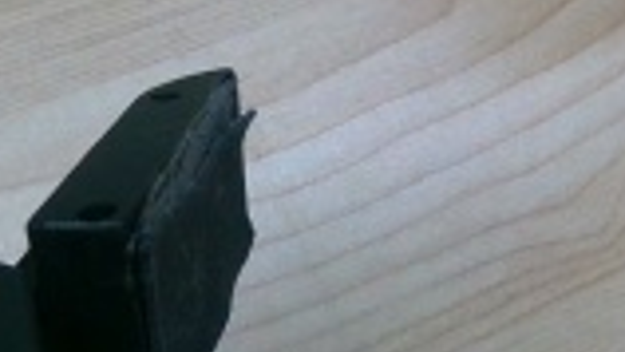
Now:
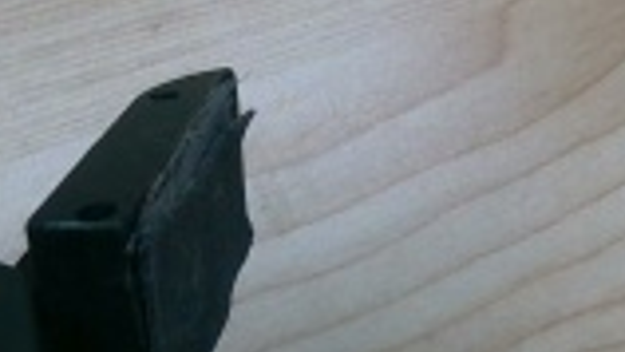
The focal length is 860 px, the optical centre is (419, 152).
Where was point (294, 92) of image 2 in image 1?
[269, 45]
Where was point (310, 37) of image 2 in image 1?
out of view
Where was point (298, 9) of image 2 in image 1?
out of view
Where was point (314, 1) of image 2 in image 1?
out of view
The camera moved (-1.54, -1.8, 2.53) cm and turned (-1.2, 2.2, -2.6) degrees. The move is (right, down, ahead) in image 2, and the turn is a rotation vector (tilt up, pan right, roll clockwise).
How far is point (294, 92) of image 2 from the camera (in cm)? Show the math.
In image 1: (269, 45)
Lens distortion: small
Without the rotation = (269, 45) rotated by (1.2, -2.2, 2.6) degrees = (240, 18)
Parallax in y = 18 − 92 = -74 px
Pixels from centre = 18 − 152 = -134 px
Depth = (focal length × move down − pixels from centre × move ahead) ÷ parallax = (860 × (-1.8) − (-134) × 2.53) ÷ (-74) = (-1548 − (-339.02)) ÷ (-74) = -1208.98 ÷ (-74) = 16.3 cm
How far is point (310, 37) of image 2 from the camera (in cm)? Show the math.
In image 1: out of view, so can't triangulate
Depth by eye ≈ 16.8 cm
